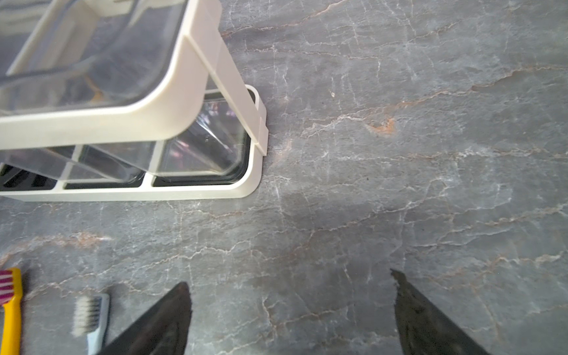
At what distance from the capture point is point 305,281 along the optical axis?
0.137 metres

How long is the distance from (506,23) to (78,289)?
1.235 ft

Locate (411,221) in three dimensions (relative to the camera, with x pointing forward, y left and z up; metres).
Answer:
(0.135, -0.079, -0.025)

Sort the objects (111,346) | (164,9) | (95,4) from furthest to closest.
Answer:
(95,4), (164,9), (111,346)

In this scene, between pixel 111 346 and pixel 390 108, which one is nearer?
pixel 111 346

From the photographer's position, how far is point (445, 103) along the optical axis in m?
0.155

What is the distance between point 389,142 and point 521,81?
10.2 centimetres

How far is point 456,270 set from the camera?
0.123 meters

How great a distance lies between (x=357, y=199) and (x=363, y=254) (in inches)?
1.29

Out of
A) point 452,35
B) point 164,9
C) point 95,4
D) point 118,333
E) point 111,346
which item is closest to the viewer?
point 111,346

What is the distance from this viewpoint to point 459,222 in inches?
5.11

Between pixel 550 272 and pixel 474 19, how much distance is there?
18.0 centimetres

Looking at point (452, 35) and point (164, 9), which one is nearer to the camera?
point (164, 9)

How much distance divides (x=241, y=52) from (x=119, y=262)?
194mm

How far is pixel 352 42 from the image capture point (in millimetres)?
191

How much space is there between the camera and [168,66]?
0.076m

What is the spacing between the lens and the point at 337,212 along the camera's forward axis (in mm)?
146

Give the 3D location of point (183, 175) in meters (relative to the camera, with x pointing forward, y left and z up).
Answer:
(0.154, 0.068, 0.002)

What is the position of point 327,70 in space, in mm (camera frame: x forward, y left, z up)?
(187, -38, 86)

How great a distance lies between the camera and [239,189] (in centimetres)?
15.1

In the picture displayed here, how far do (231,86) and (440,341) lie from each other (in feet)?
0.427

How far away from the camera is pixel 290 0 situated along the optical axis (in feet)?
0.741
